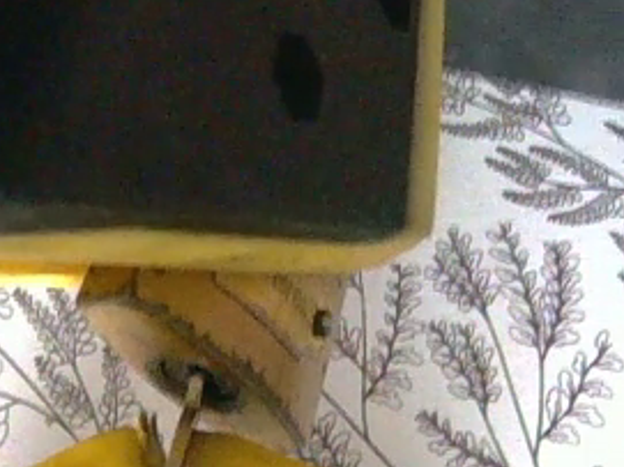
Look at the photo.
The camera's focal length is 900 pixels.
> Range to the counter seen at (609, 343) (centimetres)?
18.0 cm
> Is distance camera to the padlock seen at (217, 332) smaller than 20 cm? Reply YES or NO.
YES
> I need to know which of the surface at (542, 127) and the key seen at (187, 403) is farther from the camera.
the surface at (542, 127)
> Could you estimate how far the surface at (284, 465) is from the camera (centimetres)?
8.5 cm
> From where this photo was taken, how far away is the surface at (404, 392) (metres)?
0.172 m
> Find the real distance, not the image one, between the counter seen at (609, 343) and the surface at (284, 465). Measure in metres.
0.111 m
